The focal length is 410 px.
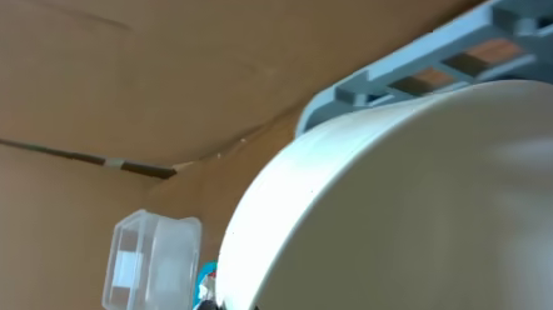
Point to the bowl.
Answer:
(433, 240)

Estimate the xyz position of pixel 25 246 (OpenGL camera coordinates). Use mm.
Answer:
(-680, -249, -1015)

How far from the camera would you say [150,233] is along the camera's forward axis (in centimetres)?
68.7

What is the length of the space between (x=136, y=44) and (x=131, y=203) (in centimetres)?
90.2

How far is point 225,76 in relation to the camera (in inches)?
16.26

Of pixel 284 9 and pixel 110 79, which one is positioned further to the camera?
pixel 110 79

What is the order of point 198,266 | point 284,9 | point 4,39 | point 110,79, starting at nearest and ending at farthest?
point 284,9, point 4,39, point 110,79, point 198,266

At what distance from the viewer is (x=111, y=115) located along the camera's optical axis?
1.795 ft

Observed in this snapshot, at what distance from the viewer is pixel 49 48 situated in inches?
15.31

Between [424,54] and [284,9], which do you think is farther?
[284,9]

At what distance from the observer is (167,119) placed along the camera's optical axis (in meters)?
0.543

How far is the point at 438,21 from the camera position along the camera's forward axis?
31.0cm

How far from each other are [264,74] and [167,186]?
57.5cm

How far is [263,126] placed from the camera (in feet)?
1.735

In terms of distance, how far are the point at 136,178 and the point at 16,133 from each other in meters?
0.559

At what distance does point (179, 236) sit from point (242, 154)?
0.227 meters

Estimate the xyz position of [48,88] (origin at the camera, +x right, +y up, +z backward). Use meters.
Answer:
(-0.285, 0.084, -0.480)

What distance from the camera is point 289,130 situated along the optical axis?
1.528 ft
